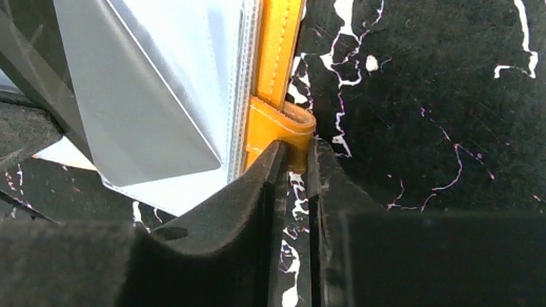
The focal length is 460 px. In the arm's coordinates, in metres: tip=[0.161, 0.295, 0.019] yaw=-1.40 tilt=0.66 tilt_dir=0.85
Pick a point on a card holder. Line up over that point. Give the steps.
Card holder: at (230, 83)
Where the gripper would land: (295, 150)
Offset right in the picture ≈ -0.018 m
Offset up in the picture ≈ 0.023 m
Picture right, in the arm's axes = (cos(yaw), sin(yaw)) = (cos(-1.40), sin(-1.40)) = (0.170, -0.985)
Picture up, in the arm's axes = (-sin(yaw), cos(yaw)) = (0.985, 0.170)
Move = offset right * picture right + offset up * picture up = -0.018 * (0.170, -0.985) + 0.023 * (0.985, 0.170) = (0.020, 0.022) m
New position = tip + move = (0.161, 0.295) + (0.020, 0.022) = (0.181, 0.317) m
Distance to move = sqrt(0.020^2 + 0.022^2) = 0.030 m
Lined up before moving (within 0.02 m)? 0.030 >= 0.02, so no
